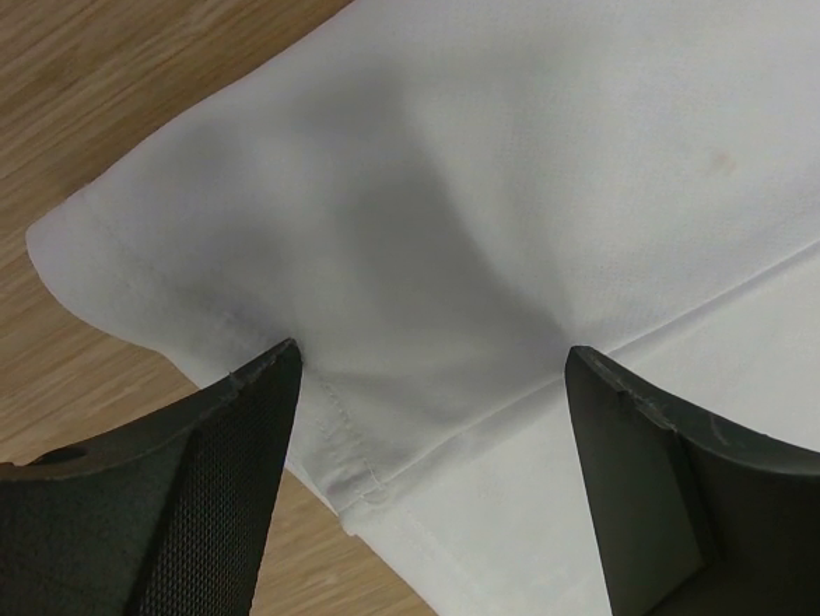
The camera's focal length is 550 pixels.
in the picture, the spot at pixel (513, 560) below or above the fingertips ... Below
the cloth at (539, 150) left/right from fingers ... Right 2.6 cm
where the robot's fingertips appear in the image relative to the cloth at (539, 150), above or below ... Below
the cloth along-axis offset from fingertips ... 2.9 cm
